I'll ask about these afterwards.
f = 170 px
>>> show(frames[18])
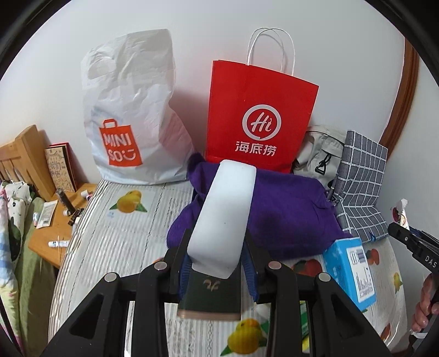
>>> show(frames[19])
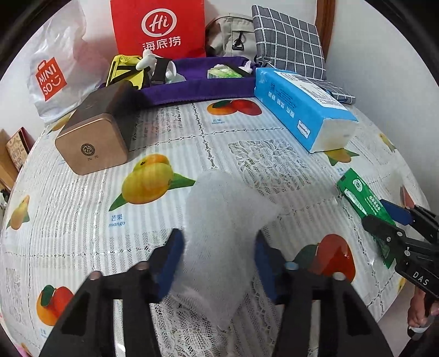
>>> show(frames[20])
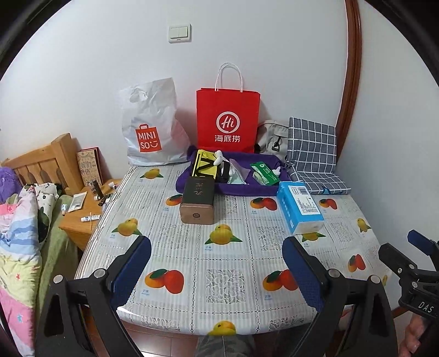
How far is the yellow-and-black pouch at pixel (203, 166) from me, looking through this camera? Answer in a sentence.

Relative to the camera, the yellow-and-black pouch at pixel (203, 166) sits at a depth of 20.6 inches.

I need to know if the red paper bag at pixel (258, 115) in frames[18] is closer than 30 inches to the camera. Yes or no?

yes

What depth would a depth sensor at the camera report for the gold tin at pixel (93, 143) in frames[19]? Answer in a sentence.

The distance between the lens and the gold tin at pixel (93, 143) in frames[19] is 5.2 inches.

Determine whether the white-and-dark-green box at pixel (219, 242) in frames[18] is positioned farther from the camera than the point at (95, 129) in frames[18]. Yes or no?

no

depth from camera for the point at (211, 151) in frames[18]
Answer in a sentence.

The point at (211, 151) in frames[18] lies at roughly 15.3 inches from the camera.

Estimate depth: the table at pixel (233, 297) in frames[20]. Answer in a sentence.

The camera sees the table at pixel (233, 297) in frames[20] at a depth of 11.1 inches.

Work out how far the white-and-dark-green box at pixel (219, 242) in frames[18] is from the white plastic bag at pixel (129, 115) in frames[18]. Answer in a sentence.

The segment joining the white-and-dark-green box at pixel (219, 242) in frames[18] and the white plastic bag at pixel (129, 115) in frames[18] has a length of 9.8 inches.

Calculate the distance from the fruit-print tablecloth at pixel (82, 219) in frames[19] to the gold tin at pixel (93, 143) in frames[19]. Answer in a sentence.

In the real scene, the fruit-print tablecloth at pixel (82, 219) in frames[19] and the gold tin at pixel (93, 143) in frames[19] are separated by 3.1 inches, point to point.

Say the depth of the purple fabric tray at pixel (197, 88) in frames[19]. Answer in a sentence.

The range from the camera to the purple fabric tray at pixel (197, 88) in frames[19] is 8.8 inches.

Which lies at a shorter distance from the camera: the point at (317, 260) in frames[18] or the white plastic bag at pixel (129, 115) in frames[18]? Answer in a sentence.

Looking at the point at (317, 260) in frames[18] and the white plastic bag at pixel (129, 115) in frames[18], the camera sits closer to the white plastic bag at pixel (129, 115) in frames[18].

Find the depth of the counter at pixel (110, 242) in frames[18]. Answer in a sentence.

Looking through the camera, the counter at pixel (110, 242) in frames[18] is about 10.5 inches away.

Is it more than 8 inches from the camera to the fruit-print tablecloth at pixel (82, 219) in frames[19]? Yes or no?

no

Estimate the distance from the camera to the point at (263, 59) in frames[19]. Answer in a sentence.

The distance between the lens and the point at (263, 59) in frames[19] is 12.1 inches.

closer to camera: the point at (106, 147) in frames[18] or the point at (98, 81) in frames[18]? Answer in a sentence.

In the depth comparison of the point at (106, 147) in frames[18] and the point at (98, 81) in frames[18], the closer one is the point at (98, 81) in frames[18].

